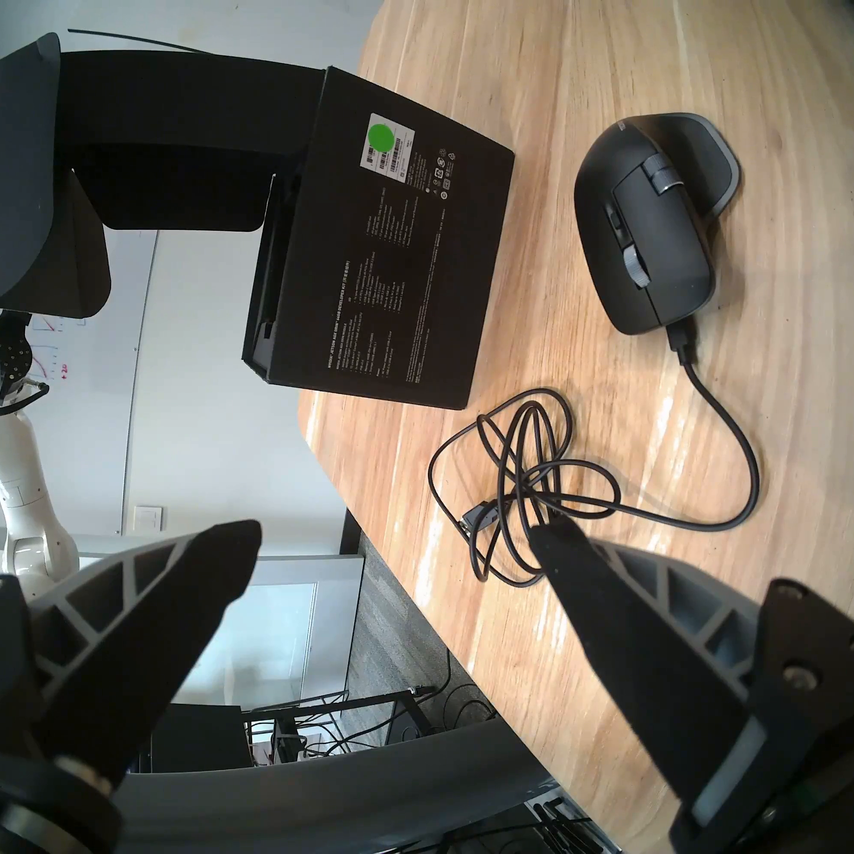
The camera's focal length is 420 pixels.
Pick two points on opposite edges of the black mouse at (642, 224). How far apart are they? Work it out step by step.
Actual size ≈ 6.3 cm
Opposite edges: (578, 230), (713, 218)
Size in the image = √((713 − 578)² + (230 − 218)²) = 136 px
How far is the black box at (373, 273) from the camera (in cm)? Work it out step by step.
Actual size ≈ 20.7 cm
Opposite edges: (350, 394), (407, 98)
Size in the image = √((407 − 350)² + (394 − 98)²) = 301 px
Depth = focal length × actual size / size in the image = 420 × 20.7 / 301 = 28.9 cm
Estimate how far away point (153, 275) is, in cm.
179.3
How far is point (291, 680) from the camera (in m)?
2.284
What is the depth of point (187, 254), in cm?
184.3
